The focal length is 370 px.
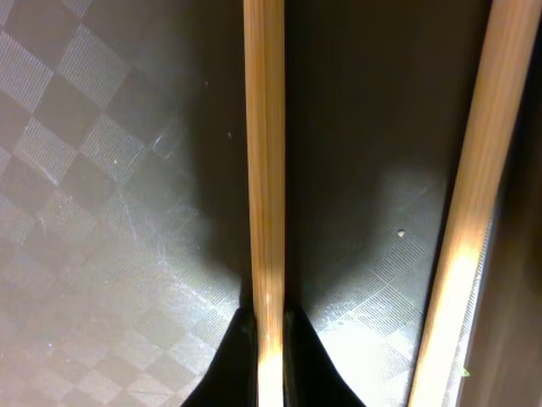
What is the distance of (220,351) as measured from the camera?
0.07 metres

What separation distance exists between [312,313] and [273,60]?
0.05 metres

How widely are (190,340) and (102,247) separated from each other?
0.04 meters

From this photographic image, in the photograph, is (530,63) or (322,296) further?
(322,296)

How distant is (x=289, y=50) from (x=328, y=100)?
0.01 m

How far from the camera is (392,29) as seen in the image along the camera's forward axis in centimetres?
6.6

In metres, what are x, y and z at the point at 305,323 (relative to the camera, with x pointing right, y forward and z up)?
(0.006, 0.065, -0.021)

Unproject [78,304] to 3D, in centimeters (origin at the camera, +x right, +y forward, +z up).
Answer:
(-5.5, 10.6, -2.9)

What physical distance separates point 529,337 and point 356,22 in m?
0.07

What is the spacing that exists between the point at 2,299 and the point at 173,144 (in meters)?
0.08

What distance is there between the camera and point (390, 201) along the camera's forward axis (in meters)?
0.08

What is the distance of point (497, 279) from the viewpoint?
0.08 m

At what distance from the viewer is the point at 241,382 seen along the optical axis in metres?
0.06

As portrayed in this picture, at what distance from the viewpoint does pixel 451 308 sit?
0.267 feet

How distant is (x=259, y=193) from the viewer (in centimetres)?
7.8

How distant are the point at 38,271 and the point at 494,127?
0.12m

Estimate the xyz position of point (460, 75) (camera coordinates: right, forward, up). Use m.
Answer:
(0.035, 0.067, 0.024)

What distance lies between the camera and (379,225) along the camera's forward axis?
0.08 meters

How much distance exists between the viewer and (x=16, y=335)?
0.12 m

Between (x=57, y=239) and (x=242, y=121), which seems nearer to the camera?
(x=242, y=121)
